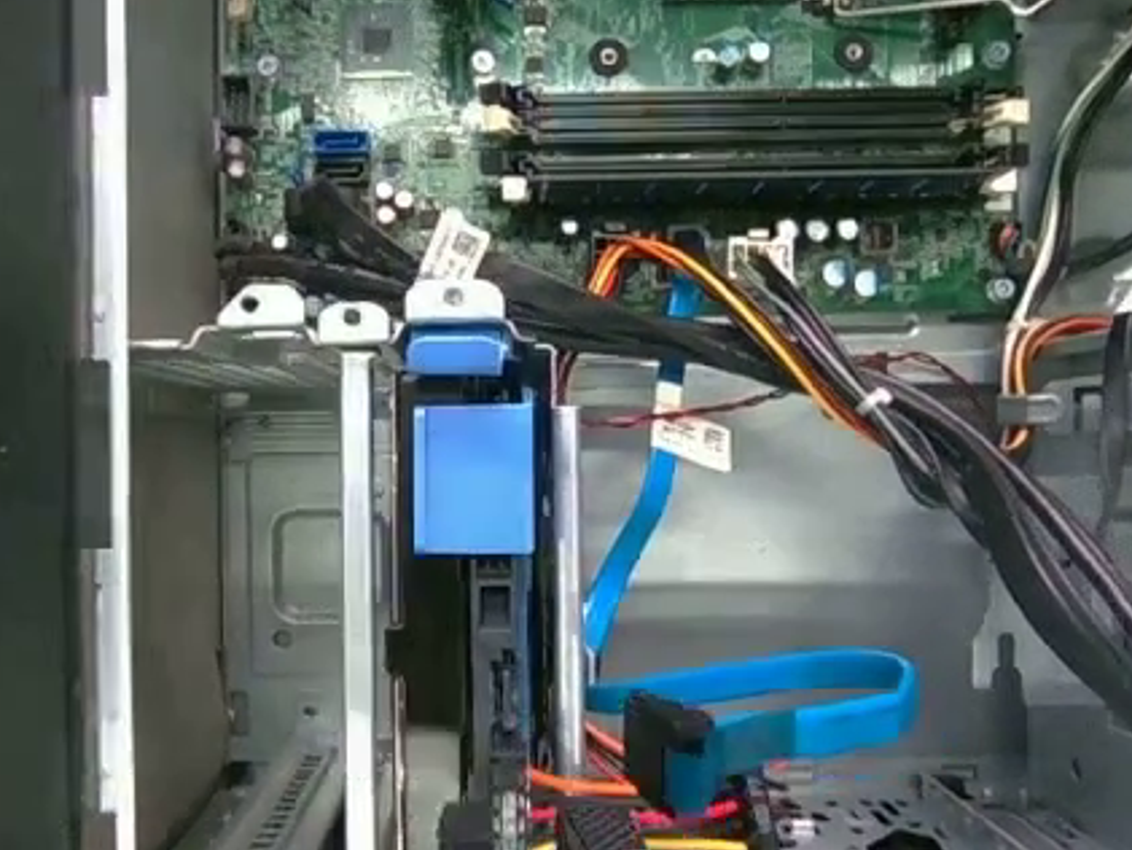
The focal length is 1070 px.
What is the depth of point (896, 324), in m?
0.33
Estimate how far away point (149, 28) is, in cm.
25.7
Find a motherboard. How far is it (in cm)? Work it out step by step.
Position in the image: (531, 12)
Edge pixels: (227, 51), (1017, 51)
Size in the image = 1017 − 227 = 790 px
Real size ≈ 24.4 cm
Distance = focal length × real size / size in the image = 1070 × 24.4 / 790 = 33.0 cm
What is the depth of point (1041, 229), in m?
0.32
